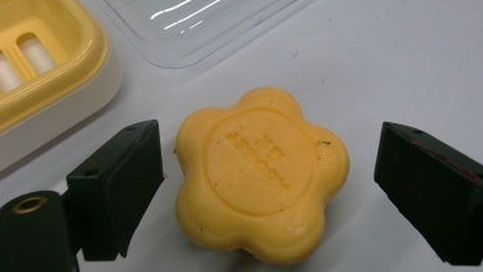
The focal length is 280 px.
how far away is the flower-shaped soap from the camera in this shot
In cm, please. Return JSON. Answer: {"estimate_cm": 8.9}
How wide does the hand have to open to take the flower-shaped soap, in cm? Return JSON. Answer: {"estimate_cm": 5.8}
